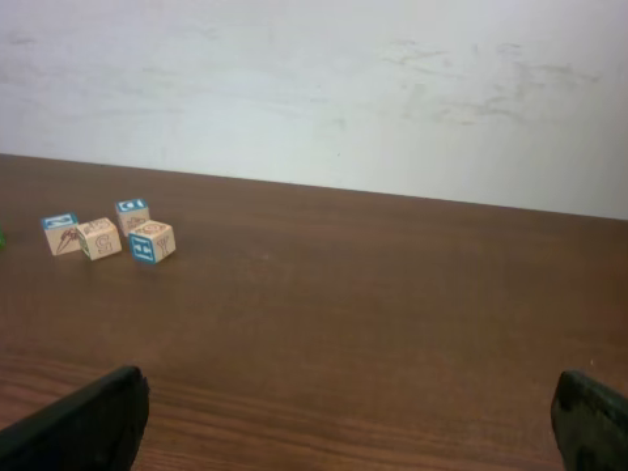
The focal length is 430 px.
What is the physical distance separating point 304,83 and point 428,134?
183 mm

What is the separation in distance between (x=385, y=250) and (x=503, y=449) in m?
0.254

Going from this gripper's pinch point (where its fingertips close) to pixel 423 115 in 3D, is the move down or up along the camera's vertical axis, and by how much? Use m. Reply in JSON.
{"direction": "up", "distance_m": 0.197}

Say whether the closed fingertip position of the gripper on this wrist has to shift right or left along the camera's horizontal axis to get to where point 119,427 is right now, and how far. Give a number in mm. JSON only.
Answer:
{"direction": "left", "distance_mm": 46}

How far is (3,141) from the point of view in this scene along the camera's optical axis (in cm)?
71.3

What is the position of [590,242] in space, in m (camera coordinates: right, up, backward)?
(0.356, -0.009, -0.516)

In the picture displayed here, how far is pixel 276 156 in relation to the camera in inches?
24.97

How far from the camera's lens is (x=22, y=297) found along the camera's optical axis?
39.9cm

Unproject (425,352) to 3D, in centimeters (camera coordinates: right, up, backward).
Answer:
(9.3, -9.7, -34.4)

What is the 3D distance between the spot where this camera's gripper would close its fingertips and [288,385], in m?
0.235

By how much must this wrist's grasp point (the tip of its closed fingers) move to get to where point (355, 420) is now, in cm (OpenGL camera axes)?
(2.1, -9.2, -19.3)

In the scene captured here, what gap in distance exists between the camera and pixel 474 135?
22.11 inches

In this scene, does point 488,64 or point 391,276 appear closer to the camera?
point 391,276

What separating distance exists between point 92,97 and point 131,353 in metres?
0.461

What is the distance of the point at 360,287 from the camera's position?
0.424m

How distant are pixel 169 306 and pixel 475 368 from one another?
26.8 cm

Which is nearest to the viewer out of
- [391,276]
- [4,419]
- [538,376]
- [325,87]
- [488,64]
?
[4,419]

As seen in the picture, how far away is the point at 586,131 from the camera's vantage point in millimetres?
529

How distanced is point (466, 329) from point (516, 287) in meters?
0.098

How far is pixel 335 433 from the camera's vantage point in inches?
11.02

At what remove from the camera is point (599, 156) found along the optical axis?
542mm

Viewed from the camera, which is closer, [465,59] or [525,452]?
[525,452]

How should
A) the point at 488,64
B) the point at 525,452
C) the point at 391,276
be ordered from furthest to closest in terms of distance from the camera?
the point at 488,64 → the point at 391,276 → the point at 525,452

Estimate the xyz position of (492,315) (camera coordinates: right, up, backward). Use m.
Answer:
(0.168, -0.076, -0.386)

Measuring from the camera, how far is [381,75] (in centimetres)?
54.9

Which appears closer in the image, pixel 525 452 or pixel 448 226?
pixel 525 452

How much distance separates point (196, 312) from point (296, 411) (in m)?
0.140
